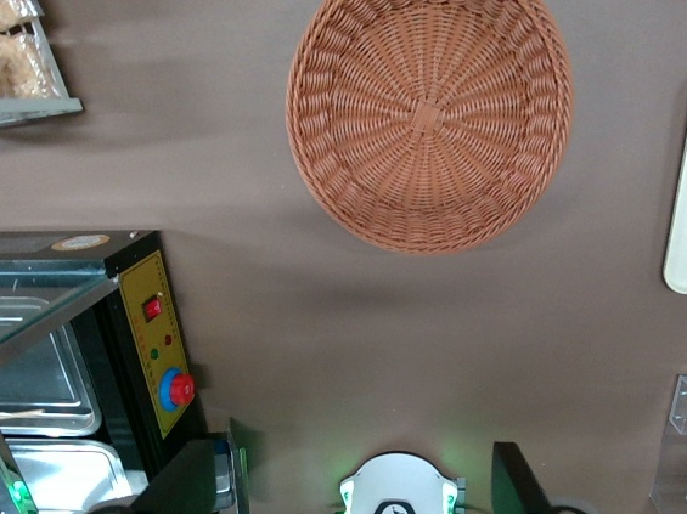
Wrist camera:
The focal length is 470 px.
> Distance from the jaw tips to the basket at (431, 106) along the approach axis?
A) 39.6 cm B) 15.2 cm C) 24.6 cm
A
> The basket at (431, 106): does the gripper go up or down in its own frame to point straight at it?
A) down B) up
B
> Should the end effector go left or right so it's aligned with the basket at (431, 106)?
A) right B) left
A
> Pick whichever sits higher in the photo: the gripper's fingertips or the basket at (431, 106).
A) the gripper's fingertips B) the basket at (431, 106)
B
